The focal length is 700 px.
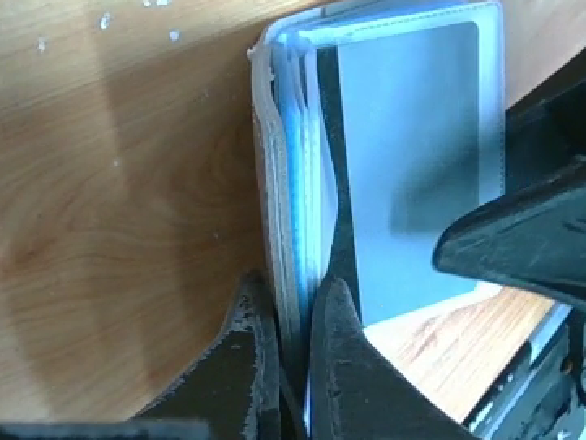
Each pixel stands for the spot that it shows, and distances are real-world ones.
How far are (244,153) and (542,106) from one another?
0.093 m

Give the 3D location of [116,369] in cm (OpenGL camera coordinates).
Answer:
(-4.0, -3.4, -16.0)

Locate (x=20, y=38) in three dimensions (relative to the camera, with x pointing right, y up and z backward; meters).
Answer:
(-0.050, 0.033, -0.129)

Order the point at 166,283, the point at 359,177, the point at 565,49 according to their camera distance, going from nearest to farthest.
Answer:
the point at 166,283 → the point at 359,177 → the point at 565,49

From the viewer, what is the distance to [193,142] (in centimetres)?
16.5

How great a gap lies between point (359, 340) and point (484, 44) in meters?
0.118

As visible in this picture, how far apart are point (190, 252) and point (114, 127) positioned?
38 mm

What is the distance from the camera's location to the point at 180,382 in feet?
0.296

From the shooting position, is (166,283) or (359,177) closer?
(166,283)

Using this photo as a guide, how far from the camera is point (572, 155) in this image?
0.217 metres

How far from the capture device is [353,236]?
19.8 centimetres

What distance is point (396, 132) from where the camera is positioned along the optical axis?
0.192m

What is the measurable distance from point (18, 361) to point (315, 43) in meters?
0.099

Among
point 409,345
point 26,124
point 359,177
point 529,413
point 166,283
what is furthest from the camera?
point 529,413

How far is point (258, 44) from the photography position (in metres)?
0.170

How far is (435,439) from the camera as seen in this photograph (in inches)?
2.86

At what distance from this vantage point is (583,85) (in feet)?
0.671

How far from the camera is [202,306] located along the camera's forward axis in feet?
0.581

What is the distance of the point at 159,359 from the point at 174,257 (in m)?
0.025

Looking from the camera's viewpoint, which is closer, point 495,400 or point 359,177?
point 359,177

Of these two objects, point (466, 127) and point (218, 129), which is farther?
point (466, 127)

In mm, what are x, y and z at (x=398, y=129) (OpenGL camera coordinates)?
(29, 25, -192)

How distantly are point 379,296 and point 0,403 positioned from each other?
4.26 inches
